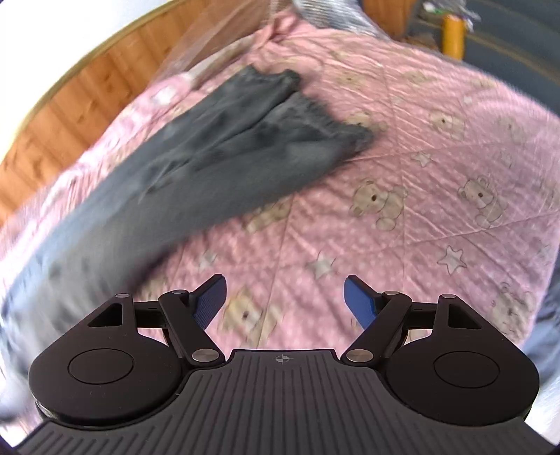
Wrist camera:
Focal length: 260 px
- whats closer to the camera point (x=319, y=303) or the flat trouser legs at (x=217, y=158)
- point (x=319, y=303)
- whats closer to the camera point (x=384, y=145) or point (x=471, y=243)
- point (x=471, y=243)
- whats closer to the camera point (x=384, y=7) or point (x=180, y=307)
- point (x=180, y=307)
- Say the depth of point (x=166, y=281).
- 28.3cm
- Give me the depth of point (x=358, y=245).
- 25.1cm
